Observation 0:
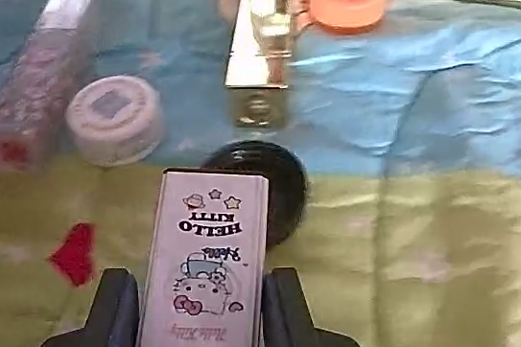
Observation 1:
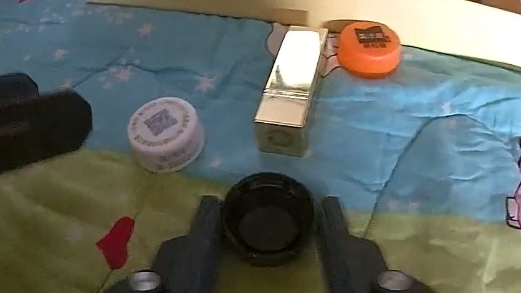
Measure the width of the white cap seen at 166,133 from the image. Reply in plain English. The physical width of the white cap seen at 166,133 comes out to 3cm.
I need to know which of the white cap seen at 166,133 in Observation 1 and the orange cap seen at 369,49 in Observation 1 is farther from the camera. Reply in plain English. From the camera's viewpoint, the farther of the white cap seen at 166,133 in Observation 1 and the orange cap seen at 369,49 in Observation 1 is the orange cap.
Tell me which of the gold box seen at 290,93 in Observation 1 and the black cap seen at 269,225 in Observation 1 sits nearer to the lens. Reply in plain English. Between the gold box seen at 290,93 in Observation 1 and the black cap seen at 269,225 in Observation 1, the one more in the foreground is the black cap.
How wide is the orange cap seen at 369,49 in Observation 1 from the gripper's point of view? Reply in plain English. The real width of the orange cap seen at 369,49 in Observation 1 is roughly 3cm.
